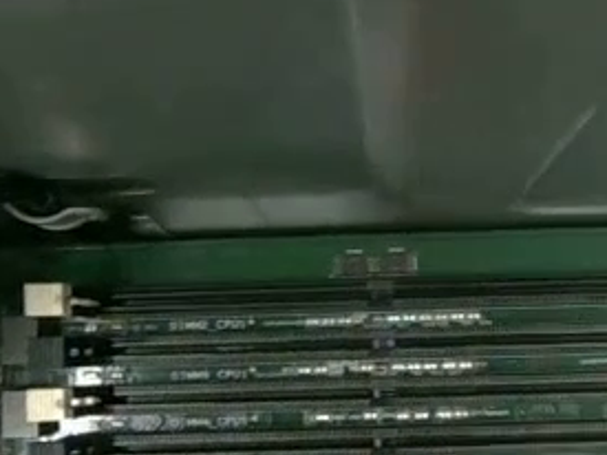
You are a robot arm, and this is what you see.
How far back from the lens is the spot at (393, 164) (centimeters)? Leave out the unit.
14
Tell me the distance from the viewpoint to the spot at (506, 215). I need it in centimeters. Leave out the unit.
18
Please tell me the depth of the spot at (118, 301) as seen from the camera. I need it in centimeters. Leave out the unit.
19
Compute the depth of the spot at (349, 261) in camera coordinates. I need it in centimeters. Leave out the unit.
18
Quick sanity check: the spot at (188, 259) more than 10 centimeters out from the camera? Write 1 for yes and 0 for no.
1
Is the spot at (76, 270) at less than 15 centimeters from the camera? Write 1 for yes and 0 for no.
0
